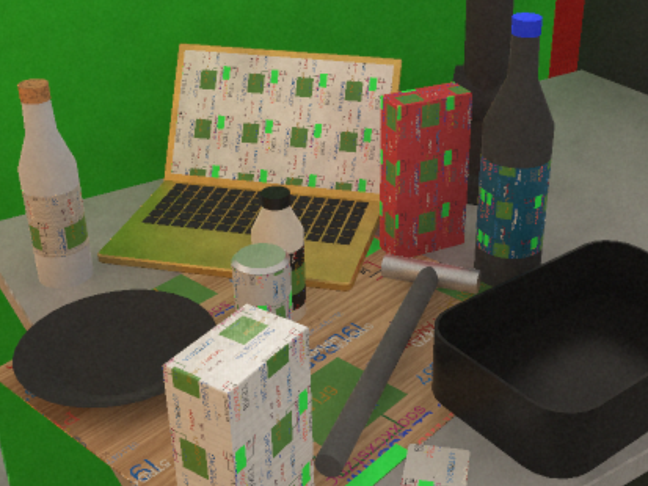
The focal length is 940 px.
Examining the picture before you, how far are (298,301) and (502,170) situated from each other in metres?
0.255

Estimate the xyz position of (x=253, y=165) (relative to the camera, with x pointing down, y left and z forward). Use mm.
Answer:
(-103, 93, 1246)

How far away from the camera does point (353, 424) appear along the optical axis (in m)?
0.819

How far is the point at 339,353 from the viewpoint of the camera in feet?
3.106

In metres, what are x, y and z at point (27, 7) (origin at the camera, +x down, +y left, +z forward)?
(-0.303, 0.380, 1.216)

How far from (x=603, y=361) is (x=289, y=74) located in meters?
0.568

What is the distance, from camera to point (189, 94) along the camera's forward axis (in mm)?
1268

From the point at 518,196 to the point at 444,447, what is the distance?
0.974ft

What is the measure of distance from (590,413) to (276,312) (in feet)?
0.950

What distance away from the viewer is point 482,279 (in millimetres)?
1054

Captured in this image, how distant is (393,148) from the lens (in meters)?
1.034

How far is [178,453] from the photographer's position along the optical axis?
0.700 m

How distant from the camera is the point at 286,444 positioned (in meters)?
0.719

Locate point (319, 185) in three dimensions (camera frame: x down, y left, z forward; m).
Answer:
(-0.075, 0.006, 1.226)

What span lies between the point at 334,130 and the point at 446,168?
20.9 cm

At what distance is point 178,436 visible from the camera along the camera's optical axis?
0.691m

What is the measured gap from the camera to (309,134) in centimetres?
122.9
